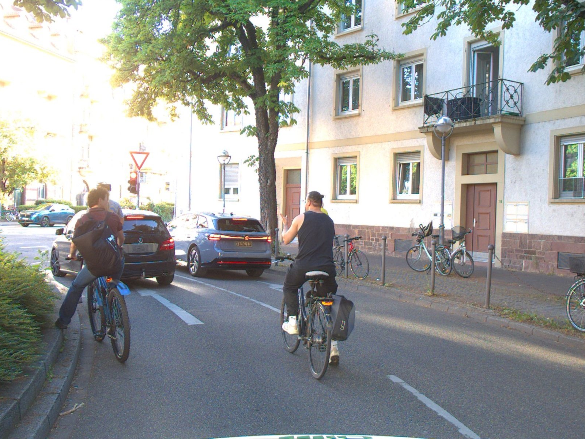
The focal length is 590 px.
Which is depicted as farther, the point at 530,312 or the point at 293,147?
the point at 293,147

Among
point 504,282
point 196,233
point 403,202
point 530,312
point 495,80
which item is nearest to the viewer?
point 530,312

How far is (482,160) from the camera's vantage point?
18225 millimetres

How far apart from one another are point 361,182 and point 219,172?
8338 mm

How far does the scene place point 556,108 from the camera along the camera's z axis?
1507cm

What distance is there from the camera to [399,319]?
9.06 m

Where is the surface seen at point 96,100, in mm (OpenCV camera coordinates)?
(-21088, -12171, 63563)

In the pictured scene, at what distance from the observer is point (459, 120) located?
16.7m

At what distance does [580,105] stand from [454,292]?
625 centimetres

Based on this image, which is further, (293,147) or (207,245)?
(293,147)

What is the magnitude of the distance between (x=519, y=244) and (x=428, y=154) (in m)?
4.44

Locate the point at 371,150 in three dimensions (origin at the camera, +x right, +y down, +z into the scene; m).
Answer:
(2.83, -2.35, 21.14)

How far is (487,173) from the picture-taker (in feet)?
55.9

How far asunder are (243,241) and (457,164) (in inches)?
304

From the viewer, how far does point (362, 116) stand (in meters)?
21.5

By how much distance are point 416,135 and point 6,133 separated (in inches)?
1515

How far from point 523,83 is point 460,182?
3319mm

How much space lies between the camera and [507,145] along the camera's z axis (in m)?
15.8

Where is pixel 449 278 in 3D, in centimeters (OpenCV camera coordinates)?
(369, 132, 1383)

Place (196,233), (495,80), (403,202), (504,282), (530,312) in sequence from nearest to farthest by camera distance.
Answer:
(530,312) → (504,282) → (196,233) → (495,80) → (403,202)

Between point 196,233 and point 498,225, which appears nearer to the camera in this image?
point 196,233

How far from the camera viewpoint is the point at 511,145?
52.0 feet

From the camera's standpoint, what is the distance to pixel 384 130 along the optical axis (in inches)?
813
